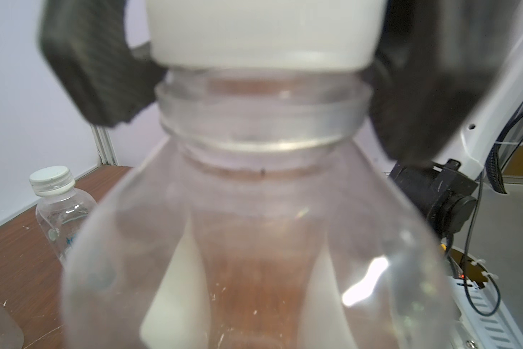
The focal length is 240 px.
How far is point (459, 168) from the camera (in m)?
0.27
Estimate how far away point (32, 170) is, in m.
0.54
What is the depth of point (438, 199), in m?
0.28
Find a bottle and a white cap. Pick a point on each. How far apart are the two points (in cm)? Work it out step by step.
Bottle: at (66, 204), depth ≈ 27.5 cm
White cap: at (52, 181), depth ≈ 25.8 cm
Gap across the image ≈ 2.4 cm
Depth gap = 27.5 - 25.8 = 1.7 cm
Total distance = sqrt(gap across the image^2 + depth gap^2) = sqrt(2.4^2 + 1.7^2) = 2.9 cm
